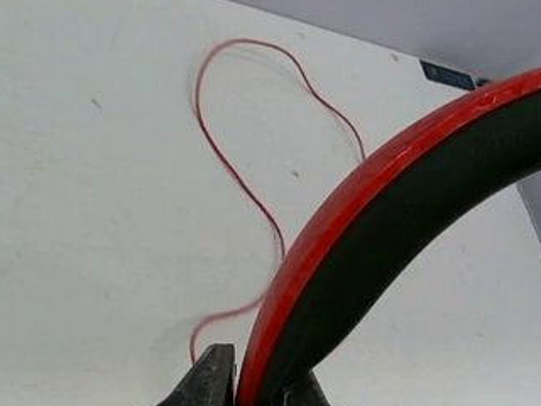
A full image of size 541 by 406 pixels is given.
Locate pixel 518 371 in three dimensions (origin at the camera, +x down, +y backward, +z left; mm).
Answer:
(187, -716, -277)

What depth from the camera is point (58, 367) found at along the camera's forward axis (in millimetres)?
450

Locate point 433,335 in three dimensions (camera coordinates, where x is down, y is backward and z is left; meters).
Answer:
(0.137, -0.671, -0.169)

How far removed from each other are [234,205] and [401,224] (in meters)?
0.507

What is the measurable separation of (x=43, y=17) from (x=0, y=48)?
57mm

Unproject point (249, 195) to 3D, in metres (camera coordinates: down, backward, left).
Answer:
(-0.006, -0.627, 0.019)

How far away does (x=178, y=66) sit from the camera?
662 mm

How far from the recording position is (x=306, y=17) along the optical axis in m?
0.814

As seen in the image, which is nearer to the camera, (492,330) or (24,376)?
(24,376)

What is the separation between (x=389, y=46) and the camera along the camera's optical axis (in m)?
0.900

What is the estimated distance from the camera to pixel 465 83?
97.3 cm

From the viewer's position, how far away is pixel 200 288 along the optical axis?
546 mm

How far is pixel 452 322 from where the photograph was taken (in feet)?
2.288

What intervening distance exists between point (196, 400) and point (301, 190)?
0.571 meters

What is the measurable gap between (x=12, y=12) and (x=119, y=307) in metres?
0.273

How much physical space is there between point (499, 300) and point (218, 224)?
370mm

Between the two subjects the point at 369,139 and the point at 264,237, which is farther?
the point at 369,139

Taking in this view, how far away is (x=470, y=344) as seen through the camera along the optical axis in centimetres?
69.6

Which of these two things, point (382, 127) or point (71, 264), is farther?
point (382, 127)

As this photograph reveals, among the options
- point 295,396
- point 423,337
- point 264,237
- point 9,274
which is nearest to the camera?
point 295,396

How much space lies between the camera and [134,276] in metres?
0.519

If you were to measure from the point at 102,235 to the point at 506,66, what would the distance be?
2.392ft

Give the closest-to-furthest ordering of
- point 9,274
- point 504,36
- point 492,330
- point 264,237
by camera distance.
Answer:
point 9,274, point 264,237, point 492,330, point 504,36
